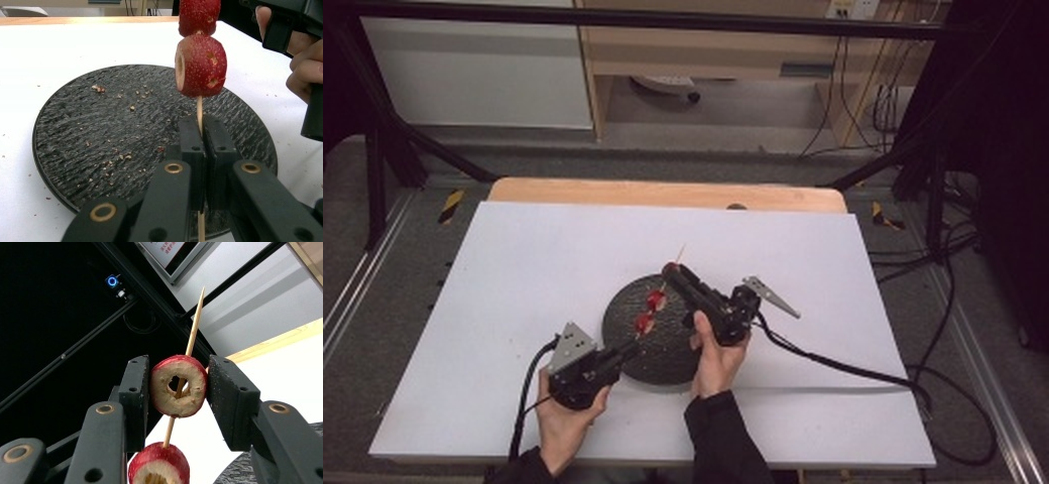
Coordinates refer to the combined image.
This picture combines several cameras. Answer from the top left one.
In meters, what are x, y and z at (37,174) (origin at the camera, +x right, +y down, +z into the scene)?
(-0.091, 0.040, 0.168)

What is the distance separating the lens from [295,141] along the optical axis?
245 mm

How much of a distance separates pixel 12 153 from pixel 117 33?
28.3cm

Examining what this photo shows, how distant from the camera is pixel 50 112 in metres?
0.188

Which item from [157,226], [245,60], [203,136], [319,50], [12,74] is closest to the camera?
[157,226]

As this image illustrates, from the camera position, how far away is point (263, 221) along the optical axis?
0.049m

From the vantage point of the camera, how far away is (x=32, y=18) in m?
0.404

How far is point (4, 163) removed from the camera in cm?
17.1

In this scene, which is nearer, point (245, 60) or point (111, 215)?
point (111, 215)

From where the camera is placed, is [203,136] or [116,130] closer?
[203,136]

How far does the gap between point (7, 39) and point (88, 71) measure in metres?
0.129

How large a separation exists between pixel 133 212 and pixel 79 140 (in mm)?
128

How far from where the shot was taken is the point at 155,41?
395 millimetres

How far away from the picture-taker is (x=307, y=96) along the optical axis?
5.65 inches

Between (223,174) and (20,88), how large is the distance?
9.43 inches

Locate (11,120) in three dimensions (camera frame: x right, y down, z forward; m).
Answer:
(-0.133, 0.000, 0.204)

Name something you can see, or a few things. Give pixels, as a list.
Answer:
- thin wooden skewer (198, 109)

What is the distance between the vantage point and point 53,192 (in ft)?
0.444
